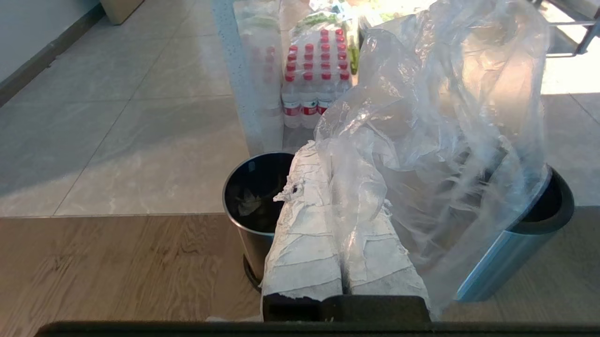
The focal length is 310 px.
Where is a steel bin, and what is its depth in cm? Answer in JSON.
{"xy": [539, 234], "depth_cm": 49.4}
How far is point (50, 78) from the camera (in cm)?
149.4
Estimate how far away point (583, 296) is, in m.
0.696
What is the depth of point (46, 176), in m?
1.041
